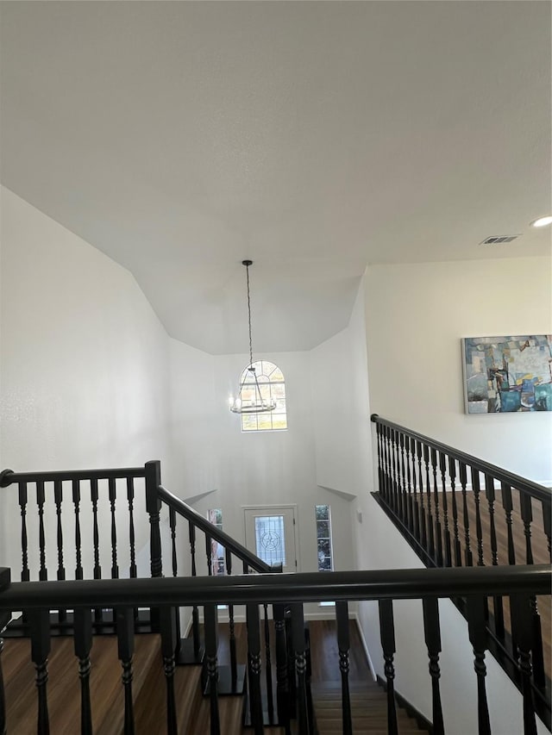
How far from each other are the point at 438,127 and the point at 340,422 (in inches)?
177

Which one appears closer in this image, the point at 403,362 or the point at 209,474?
the point at 403,362

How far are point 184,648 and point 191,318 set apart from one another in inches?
162

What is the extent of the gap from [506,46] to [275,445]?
5.80m

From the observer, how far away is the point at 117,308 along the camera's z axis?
4035 mm

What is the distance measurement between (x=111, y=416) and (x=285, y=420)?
345cm

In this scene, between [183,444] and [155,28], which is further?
[183,444]

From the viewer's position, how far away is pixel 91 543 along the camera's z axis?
322cm

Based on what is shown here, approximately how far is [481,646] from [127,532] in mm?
3735

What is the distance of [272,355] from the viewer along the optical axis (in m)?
6.71

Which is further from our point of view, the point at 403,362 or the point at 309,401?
the point at 309,401

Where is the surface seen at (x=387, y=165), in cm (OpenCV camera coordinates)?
(75, -136, 249)

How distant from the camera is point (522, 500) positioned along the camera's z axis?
168 centimetres

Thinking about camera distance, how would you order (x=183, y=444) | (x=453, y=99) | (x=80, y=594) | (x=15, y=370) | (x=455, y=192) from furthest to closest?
1. (x=183, y=444)
2. (x=455, y=192)
3. (x=15, y=370)
4. (x=453, y=99)
5. (x=80, y=594)

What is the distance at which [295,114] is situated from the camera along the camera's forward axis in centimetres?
202

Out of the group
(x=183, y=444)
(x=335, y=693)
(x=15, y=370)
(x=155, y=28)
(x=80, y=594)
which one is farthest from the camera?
(x=183, y=444)

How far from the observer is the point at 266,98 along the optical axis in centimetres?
191

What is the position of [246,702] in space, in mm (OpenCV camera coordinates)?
(-191, 2155, 2395)

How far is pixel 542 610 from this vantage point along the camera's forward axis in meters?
2.00

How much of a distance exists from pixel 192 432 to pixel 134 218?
4124 millimetres

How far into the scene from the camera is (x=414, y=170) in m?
2.56

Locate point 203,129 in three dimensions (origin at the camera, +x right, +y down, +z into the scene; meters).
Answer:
(-0.41, -1.34, 2.11)

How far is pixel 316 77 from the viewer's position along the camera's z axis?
1.79 metres
